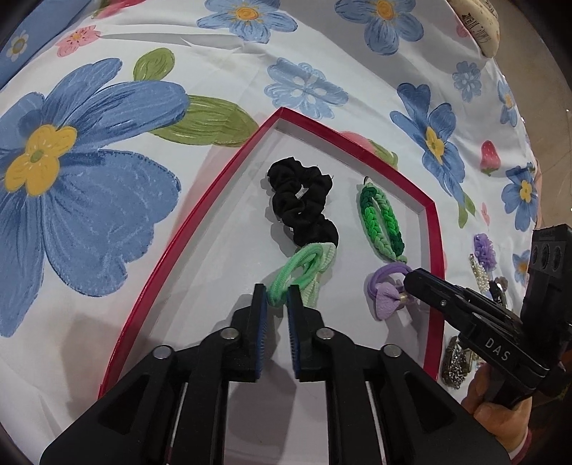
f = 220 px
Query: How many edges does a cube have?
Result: A cube has 12 edges.
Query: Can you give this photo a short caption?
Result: A gripper holds a green band above a tray of hair ties.
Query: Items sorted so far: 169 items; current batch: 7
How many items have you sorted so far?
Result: I have sorted 169 items so far.
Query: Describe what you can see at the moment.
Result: I see my black gripper over a white tray with a red rim, which holds black, green and purple bands and sits on a floral cloth.
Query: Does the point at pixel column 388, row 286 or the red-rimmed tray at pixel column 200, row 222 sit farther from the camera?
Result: The point at pixel column 388, row 286
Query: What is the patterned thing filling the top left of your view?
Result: It is a white cloth printed with big blue flowers and green leaves.
